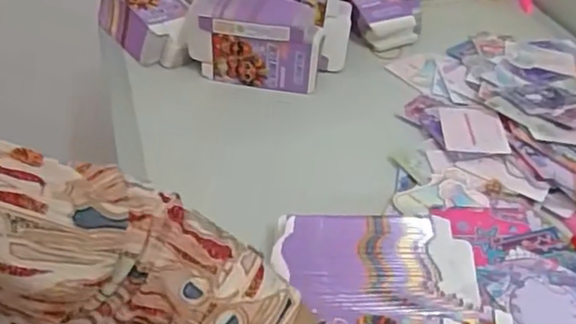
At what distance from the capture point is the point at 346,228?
19.21 inches

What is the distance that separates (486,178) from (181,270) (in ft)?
1.201

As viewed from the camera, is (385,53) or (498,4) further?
(498,4)

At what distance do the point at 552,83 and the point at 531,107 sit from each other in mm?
84

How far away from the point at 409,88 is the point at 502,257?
0.269m

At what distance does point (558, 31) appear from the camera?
86.1 centimetres

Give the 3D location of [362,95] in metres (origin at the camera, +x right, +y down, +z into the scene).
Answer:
(0.088, -0.079, 0.720)

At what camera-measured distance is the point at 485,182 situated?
0.592m

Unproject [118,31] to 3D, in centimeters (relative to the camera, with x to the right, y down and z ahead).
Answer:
(-20.8, -16.0, 74.7)

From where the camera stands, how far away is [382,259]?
458 millimetres

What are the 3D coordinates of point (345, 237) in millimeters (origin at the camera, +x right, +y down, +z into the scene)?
(45, 59, 475)

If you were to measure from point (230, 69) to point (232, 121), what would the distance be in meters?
0.071

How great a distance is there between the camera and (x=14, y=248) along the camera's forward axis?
268 millimetres

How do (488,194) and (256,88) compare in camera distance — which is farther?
(256,88)

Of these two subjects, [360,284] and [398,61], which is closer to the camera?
[360,284]

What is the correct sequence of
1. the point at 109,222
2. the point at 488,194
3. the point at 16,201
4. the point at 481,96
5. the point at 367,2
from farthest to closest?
the point at 367,2 > the point at 481,96 > the point at 488,194 > the point at 109,222 > the point at 16,201

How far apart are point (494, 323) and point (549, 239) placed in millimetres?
151

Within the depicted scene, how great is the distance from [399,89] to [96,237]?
497mm

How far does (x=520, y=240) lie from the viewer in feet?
1.765

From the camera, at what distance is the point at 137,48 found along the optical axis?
2.397ft

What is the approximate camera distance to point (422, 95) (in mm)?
714

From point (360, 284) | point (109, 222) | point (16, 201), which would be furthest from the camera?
point (360, 284)

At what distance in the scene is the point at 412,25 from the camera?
791 millimetres
